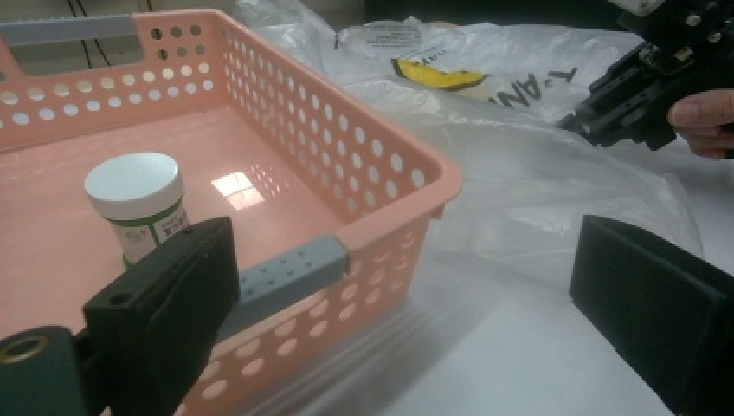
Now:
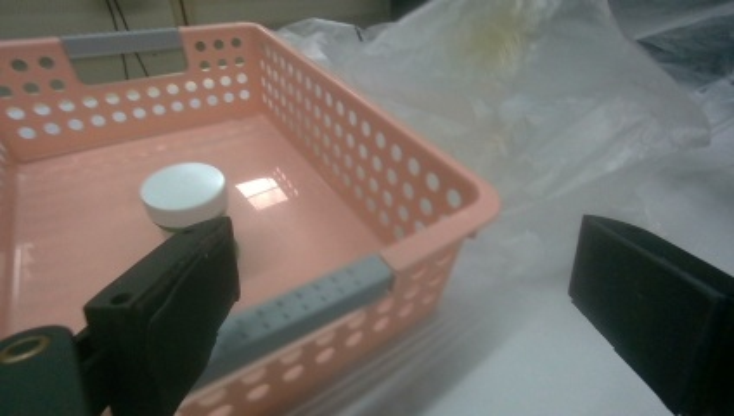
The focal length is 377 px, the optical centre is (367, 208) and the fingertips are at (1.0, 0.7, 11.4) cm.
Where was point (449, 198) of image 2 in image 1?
[413, 178]
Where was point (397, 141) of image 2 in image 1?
[359, 122]
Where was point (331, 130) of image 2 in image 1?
[295, 117]
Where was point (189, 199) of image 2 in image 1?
[139, 189]
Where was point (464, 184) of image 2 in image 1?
[427, 162]
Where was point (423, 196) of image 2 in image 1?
[388, 178]
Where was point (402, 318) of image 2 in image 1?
[370, 304]
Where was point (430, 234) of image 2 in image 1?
[389, 213]
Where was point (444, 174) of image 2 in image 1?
[406, 153]
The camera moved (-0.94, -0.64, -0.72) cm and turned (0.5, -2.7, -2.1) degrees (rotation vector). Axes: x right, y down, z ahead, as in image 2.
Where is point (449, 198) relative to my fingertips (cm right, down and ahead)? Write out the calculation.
In image 1: (413, 178)
Lens distortion: small
Without the rotation = (413, 178) rotated by (-0.5, 2.7, 2.1) degrees = (432, 183)
Disparity in x = 432 - 449 = -17 px
Pixels from centre = 432 - 367 = 65 px
Depth = (focal length · move right - pixels from centre · move ahead) / disparity = (377 · (-0.94) - 65 · (-0.72)) / (-17) = (-354.38 - (-46.8)) / (-17) = -307.58 / (-17) = 18.1 cm
Right of the camera = (x - centre x) · depth / focal length = (449 - 367) · 18.1 / 377 = 3.9 cm
Down from the camera = (y - centre y) · depth / focal length = (198 - 208) · 18.1 / 377 = -0.5 cm
From the fingertips = (right, down, depth) - fingertips = (3.9, -0.5, 18.1) - (1.0, 0.7, 11.4) = (2.9, -1.2, 6.7) cm
Between the fingers? no
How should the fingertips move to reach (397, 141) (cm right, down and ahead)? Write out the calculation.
In image 1: (359, 122)
Lens distortion: small
Without the rotation = (359, 122) rotated by (-0.5, 2.7, 2.1) degrees = (380, 126)
Disparity in x = 380 - 397 = -17 px
Pixels from centre = 380 - 367 = 13 px
Depth = (focal length · move right - pixels from centre · move ahead) / disparity = (377 · (-0.94) - 13 · (-0.72)) / (-17) = (-354.38 - (-9.36)) / (-17) = -345.02 / (-17) = 20.3 cm
Right of the camera = (x - centre x) · depth / focal length = (397 - 367) · 20.3 / 377 = 1.6 cm
Down from the camera = (y - centre y) · depth / focal length = (141 - 208) · 20.3 / 377 = -3.6 cm
From the fingertips = (right, down, depth) - fingertips = (1.6, -3.6, 20.3) - (1.0, 0.7, 11.4) = (0.6, -4.3, 8.9) cm
Between the fingers? no
